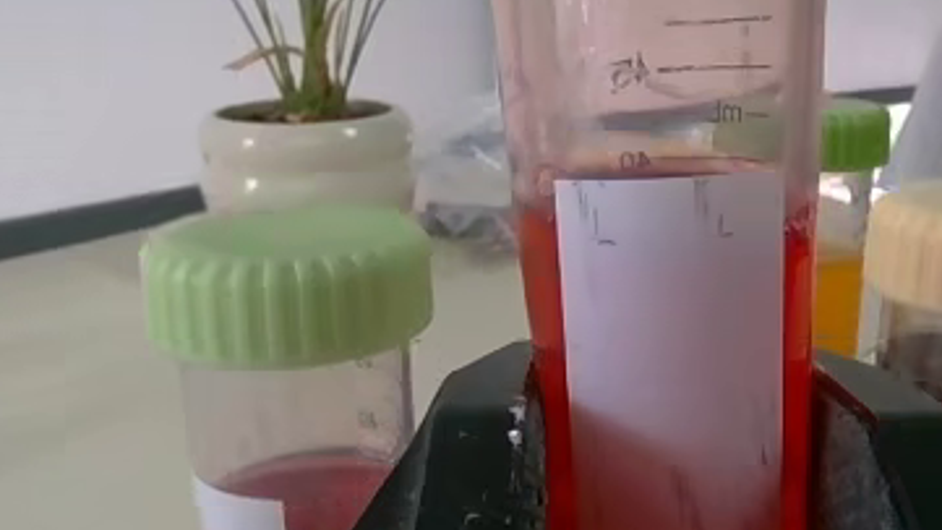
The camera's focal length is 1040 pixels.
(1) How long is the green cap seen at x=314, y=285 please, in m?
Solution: about 0.034 m
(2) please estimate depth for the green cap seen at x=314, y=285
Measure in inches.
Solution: about 4.6 in
